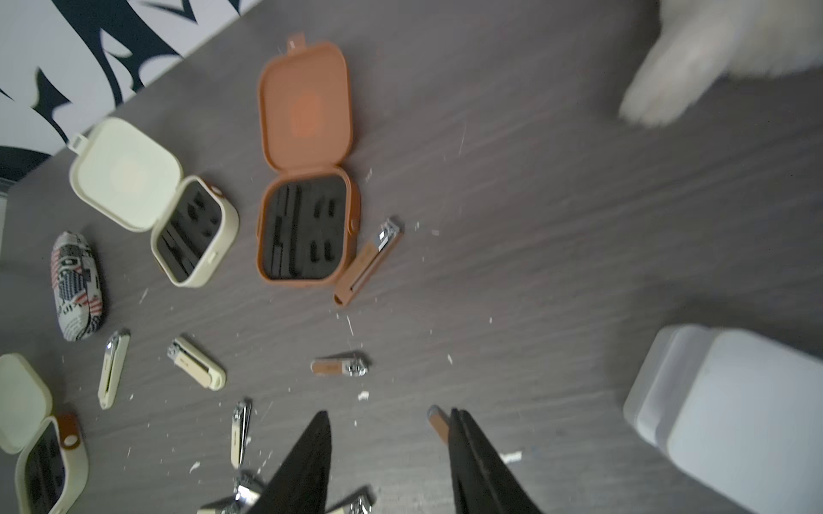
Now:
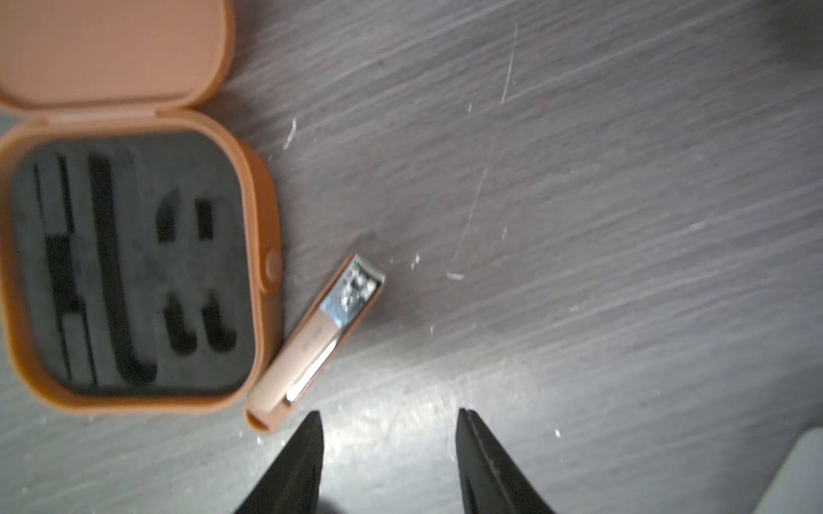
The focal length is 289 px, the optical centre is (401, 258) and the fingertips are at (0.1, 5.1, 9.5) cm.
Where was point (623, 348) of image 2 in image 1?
[528, 269]
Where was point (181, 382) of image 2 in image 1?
[310, 274]
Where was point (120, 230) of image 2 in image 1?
[300, 213]
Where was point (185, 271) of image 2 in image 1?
[320, 229]
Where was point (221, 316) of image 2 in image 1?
[331, 247]
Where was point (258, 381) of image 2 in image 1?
[341, 275]
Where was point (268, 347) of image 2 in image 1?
[347, 259]
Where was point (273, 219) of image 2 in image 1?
[356, 207]
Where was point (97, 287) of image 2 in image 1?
[289, 236]
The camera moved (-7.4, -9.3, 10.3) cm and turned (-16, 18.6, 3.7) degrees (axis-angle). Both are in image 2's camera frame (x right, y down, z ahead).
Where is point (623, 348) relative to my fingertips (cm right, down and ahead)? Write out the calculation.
Same point in image 1: (528, 269)
Lens distortion: small
With the camera's turn undone = (528, 269) rotated by (16, -18.6, -3.7) degrees = (426, 184)
Shift in x = 426 - 623 = -197 px
Pixels from centre = 426 - 401 = 25 px
Depth = (focal length * move right - pixels from centre * move ahead) / shift = (289 * (-7.4) - 25 * 10.3) / (-197) = (-2138.6 - 257.5) / (-197) = -2396.1 / (-197) = 12.2 cm
Right of the camera ~ 9.4 cm
Down from the camera ~ 3.5 cm
From the fingertips = (right, down, depth) - fingertips = (9.4, 3.5, 12.2) - (0.1, 5.1, 9.5) = (9.3, -1.6, 2.7) cm
Would the fingertips close on that exact spot? no
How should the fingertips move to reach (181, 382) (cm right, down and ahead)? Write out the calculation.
Same point in image 1: (310, 274)
Lens distortion: small
With the camera's turn undone = (310, 274) rotated by (16, -18.6, -3.7) degrees = (185, 198)
Shift in y = 198 - 382 = -184 px
Pixels from centre = 198 - 258 = -60 px
Depth = (focal length * move down - pixels from centre * move ahead) / shift = (289 * (-9.3) - (-60) * 10.3) / (-184) = (-2687.7 - (-618)) / (-184) = -2069.7 / (-184) = 11.2 cm
Right of the camera ~ -8.6 cm
Down from the camera ~ 4.5 cm
From the fingertips = (right, down, depth) - fingertips = (-8.6, 4.5, 11.2) - (0.1, 5.1, 9.5) = (-8.7, -0.6, 1.7) cm
Would the fingertips close on that exact spot? no
